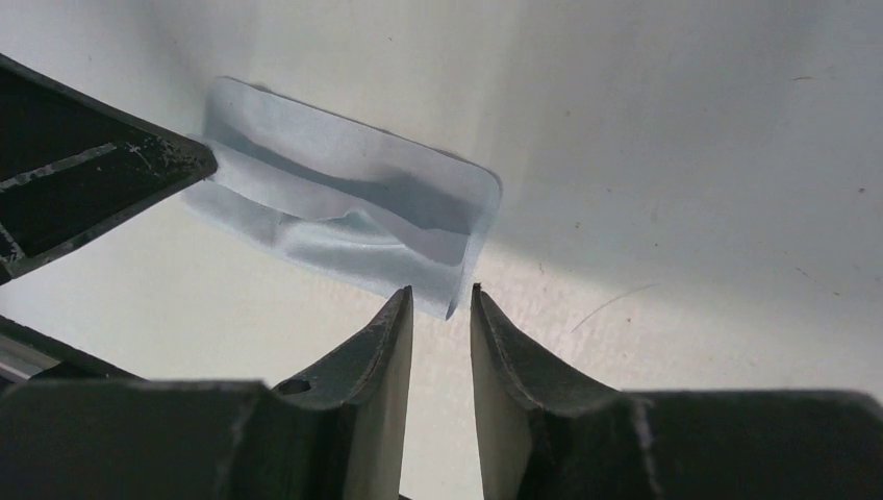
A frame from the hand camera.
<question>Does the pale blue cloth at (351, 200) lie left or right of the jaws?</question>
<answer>It's left for the pale blue cloth at (351, 200).</answer>
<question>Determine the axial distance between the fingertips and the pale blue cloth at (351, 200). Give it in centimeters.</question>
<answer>Roughly 5.7 centimeters ahead of the tips.</answer>
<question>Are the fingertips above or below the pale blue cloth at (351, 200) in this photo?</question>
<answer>The fingertips appear below the pale blue cloth at (351, 200) in the photo.</answer>
